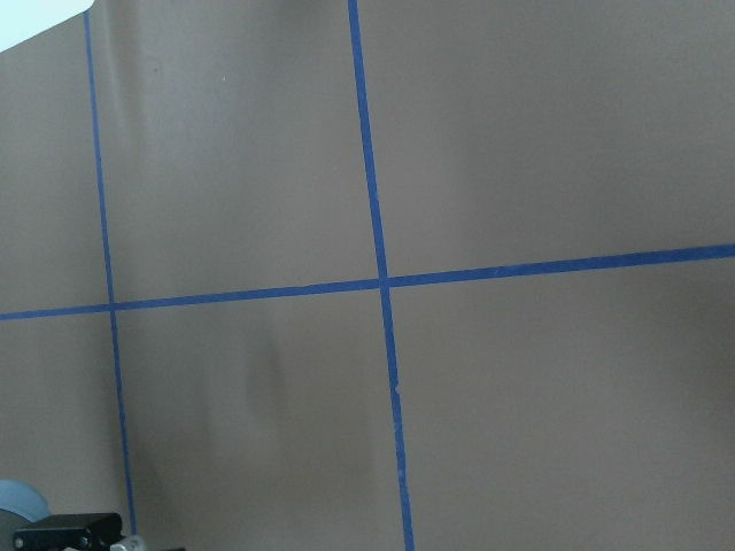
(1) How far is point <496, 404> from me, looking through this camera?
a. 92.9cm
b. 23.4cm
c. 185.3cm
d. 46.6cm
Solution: d.
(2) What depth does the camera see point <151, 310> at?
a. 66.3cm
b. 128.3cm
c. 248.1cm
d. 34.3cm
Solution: a.
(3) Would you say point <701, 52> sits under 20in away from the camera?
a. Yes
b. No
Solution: a.
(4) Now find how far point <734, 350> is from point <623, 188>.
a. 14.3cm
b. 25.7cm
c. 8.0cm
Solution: a.
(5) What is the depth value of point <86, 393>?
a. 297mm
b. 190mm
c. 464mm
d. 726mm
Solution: d.
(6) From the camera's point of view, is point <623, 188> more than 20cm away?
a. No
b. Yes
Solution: b.
